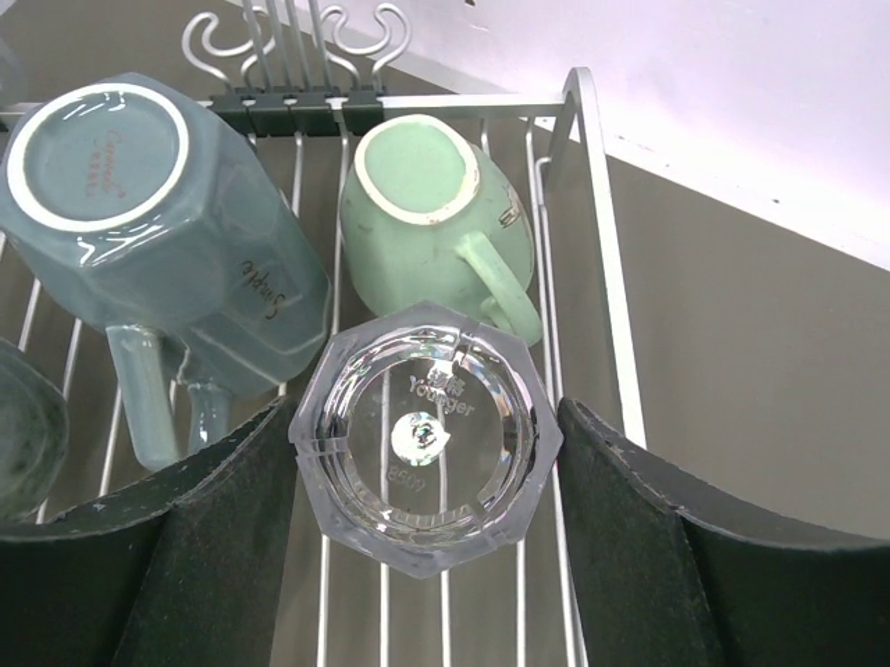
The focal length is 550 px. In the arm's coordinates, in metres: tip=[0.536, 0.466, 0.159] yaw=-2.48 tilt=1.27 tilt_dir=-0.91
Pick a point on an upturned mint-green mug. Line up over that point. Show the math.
Upturned mint-green mug: pixel (431, 209)
Going straight down, the gripper lands at: (431, 412)
Error right in the picture ≈ -0.001 m
Error up in the picture ≈ 0.077 m
Picture right, in the arm's axes = (cos(yaw), sin(yaw)) = (cos(-2.48), sin(-2.48)) = (-0.789, -0.614)
Picture up, in the arm's axes = (-sin(yaw), cos(yaw)) = (0.614, -0.789)
Move = error right × picture right + error up × picture up = -0.001 × (-0.789, -0.614) + 0.077 × (0.614, -0.789) = (0.048, -0.060) m
New position = tip + move = (0.536, 0.466) + (0.048, -0.060) = (0.584, 0.406) m
Distance to move = √(0.048² + (-0.060)²) = 0.077 m
Already lined up (within 0.02 m)? 0.077 ≥ 0.02, so no
